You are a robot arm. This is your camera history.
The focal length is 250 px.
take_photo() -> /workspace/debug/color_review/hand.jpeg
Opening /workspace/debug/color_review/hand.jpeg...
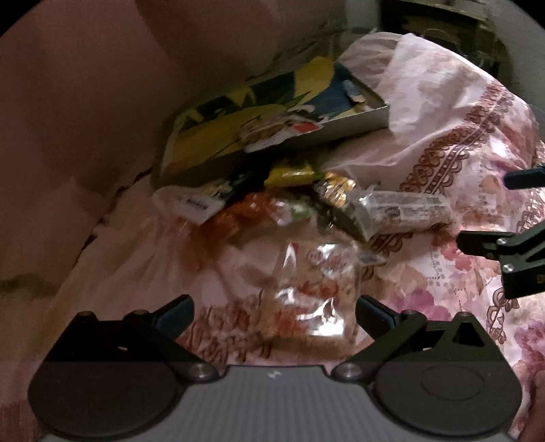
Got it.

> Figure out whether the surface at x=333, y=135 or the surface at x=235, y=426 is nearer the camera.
The surface at x=235, y=426.
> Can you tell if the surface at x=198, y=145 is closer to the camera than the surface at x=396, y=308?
Nope.
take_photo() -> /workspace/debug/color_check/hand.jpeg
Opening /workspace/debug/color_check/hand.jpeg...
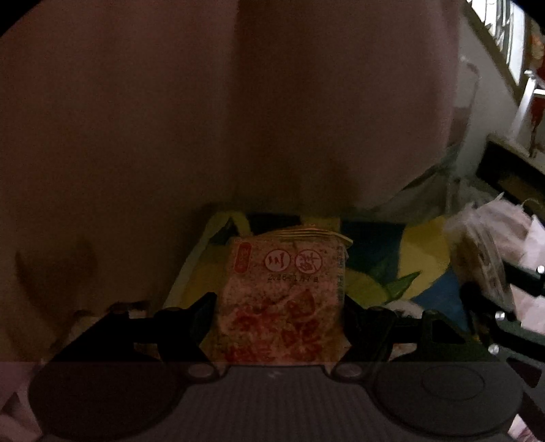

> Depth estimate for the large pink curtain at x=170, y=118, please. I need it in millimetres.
207 millimetres.
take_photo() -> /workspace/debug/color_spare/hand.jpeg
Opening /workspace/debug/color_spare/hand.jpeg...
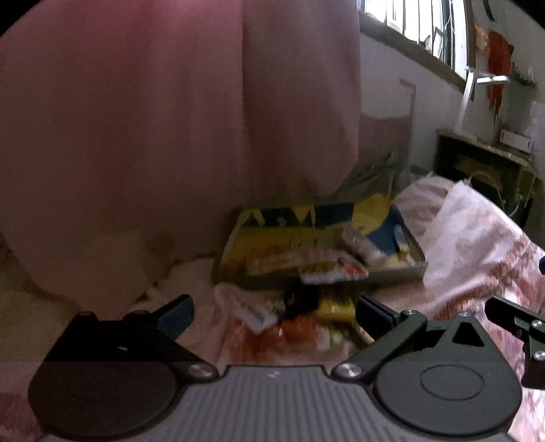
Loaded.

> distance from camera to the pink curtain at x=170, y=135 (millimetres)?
390 millimetres.
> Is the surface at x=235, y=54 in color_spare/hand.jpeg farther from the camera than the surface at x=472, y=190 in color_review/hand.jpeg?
Yep.
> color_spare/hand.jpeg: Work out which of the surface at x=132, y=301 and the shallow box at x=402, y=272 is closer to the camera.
The surface at x=132, y=301.
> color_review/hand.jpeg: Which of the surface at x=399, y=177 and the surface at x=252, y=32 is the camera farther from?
The surface at x=252, y=32.
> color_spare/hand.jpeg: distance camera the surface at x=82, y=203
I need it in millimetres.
349 millimetres.
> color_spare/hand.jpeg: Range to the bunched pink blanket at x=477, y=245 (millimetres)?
376 millimetres.
